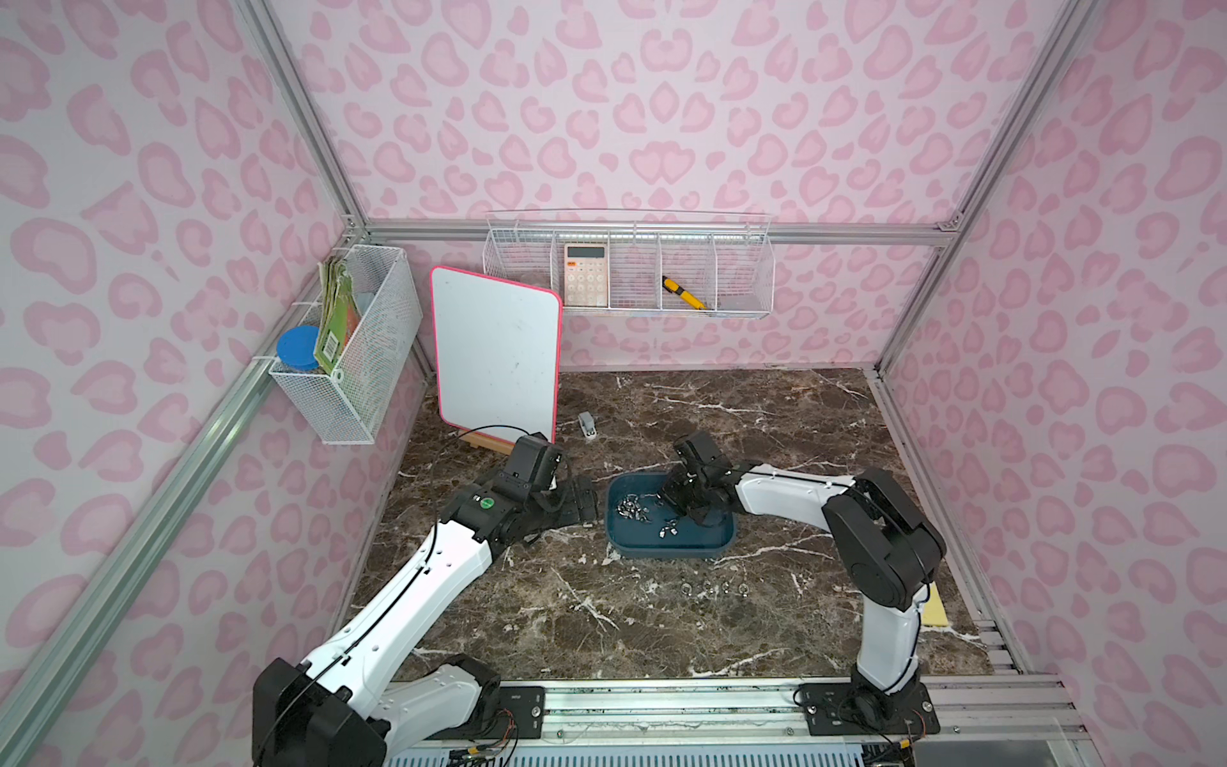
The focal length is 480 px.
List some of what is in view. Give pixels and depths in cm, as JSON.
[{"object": "teal plastic storage box", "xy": [640, 522], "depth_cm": 95.7}, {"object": "pile of silver wing nuts", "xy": [629, 507], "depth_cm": 97.3}]
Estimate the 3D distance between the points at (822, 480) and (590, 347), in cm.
75.7
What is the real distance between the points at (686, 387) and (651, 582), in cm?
49.8
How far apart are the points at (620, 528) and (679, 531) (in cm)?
11.6
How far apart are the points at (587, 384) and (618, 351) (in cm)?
12.1
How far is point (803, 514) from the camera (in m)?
0.604
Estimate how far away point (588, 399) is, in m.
1.178
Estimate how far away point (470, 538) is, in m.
0.509
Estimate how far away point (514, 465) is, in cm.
59.9
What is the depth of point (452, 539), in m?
0.507
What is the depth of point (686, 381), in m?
1.207
